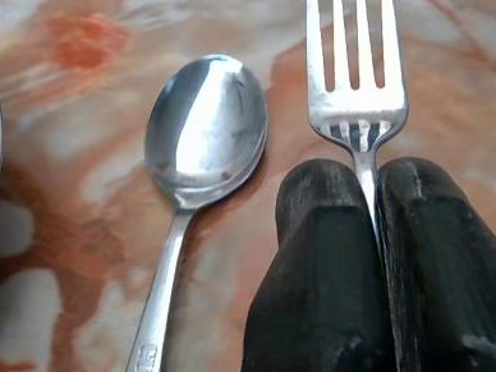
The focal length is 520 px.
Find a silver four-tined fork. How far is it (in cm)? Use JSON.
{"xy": [361, 116], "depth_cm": 12.8}
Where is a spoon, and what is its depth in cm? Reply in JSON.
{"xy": [205, 142], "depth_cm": 15.8}
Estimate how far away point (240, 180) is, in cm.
16.0
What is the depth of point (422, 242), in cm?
7.0
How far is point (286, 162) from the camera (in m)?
0.174
